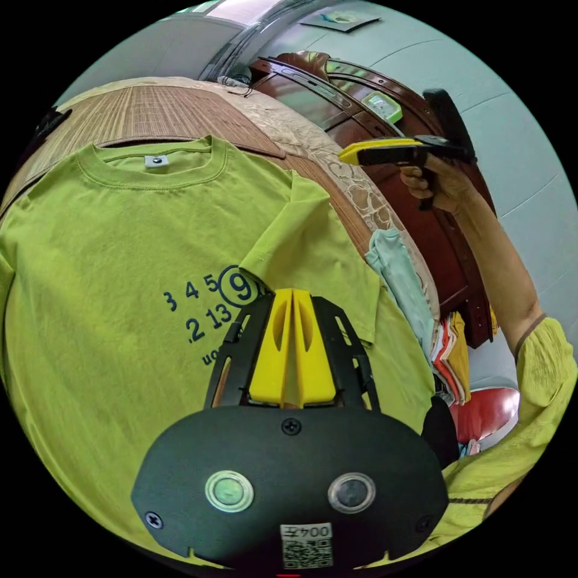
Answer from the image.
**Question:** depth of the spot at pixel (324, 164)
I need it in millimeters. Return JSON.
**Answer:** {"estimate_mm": 671}

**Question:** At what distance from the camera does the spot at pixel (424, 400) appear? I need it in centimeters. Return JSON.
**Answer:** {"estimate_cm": 41.0}

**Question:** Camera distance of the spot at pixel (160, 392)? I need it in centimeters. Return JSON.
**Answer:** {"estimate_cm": 10.8}

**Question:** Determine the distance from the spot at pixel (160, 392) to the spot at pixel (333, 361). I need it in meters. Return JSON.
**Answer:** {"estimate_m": 0.152}

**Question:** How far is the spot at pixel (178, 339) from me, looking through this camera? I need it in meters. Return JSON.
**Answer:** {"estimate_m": 0.138}

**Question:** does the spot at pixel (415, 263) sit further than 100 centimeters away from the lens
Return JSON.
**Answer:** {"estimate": false}

